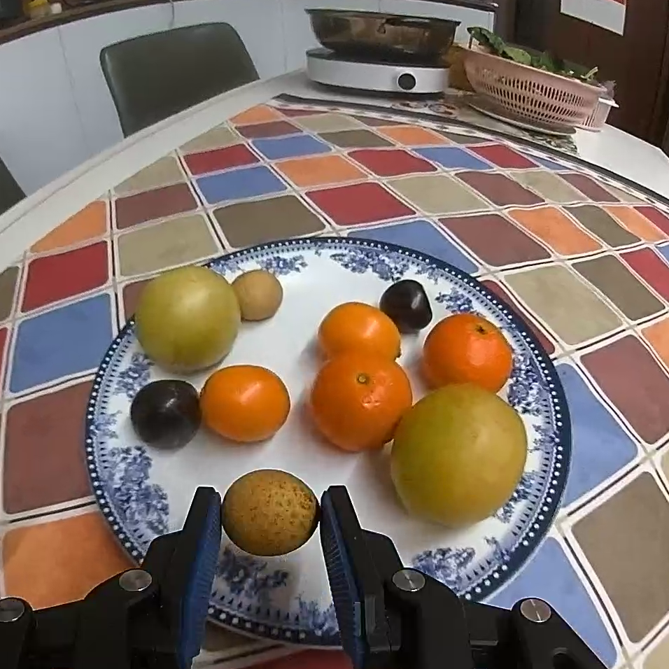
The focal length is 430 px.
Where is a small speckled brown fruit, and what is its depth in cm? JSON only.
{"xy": [269, 512], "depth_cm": 11.2}
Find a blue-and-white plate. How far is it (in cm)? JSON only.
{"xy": [555, 406], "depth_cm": 16.3}
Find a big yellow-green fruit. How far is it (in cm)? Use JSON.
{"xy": [458, 455], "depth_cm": 12.4}
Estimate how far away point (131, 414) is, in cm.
17.2
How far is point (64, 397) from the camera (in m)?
0.206
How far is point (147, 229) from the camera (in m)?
0.308
